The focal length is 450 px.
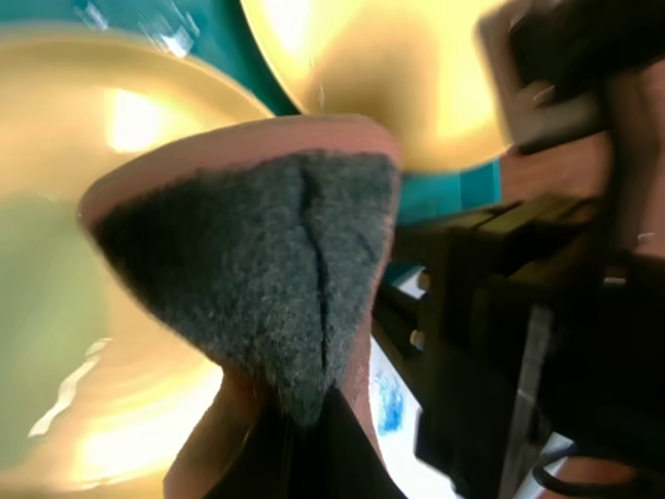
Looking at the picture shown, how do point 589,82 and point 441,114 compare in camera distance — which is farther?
point 441,114

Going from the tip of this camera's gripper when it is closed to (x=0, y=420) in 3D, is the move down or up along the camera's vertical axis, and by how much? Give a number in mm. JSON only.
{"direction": "down", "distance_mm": 29}

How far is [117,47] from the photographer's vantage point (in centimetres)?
14.8

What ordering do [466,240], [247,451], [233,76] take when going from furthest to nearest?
[233,76], [466,240], [247,451]

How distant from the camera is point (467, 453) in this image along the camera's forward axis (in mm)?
114

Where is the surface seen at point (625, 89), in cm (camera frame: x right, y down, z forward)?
(6.3, -3.4, 10.0)

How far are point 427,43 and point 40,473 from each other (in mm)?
248

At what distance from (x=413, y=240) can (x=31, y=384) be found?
0.151 metres

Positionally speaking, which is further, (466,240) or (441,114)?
(441,114)

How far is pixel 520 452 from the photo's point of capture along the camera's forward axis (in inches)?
4.23

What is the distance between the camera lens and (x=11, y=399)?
0.159 meters

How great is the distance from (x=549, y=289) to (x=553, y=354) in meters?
0.025

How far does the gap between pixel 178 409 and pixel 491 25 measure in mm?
183

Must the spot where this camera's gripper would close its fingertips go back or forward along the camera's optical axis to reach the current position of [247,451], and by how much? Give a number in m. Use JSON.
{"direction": "back", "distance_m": 0.030}

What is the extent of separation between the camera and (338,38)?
194 millimetres

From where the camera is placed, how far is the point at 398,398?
0.830 ft

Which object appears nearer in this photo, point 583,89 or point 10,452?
point 583,89

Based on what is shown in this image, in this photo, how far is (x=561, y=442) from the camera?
122 millimetres

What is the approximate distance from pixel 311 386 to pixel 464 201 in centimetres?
20.0

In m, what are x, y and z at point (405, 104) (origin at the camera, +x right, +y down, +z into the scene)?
(0.034, -0.069, 0.216)

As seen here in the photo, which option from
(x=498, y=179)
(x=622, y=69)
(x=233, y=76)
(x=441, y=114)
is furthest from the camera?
(x=498, y=179)

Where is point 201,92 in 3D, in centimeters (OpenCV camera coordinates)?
(-4.9, -5.9, 16.7)

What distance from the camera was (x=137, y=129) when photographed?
0.163 meters

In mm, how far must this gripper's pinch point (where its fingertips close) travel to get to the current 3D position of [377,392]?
159

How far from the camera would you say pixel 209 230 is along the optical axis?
0.070m

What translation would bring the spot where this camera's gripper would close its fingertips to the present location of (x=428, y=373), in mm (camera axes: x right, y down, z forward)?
(33, 0, 30)
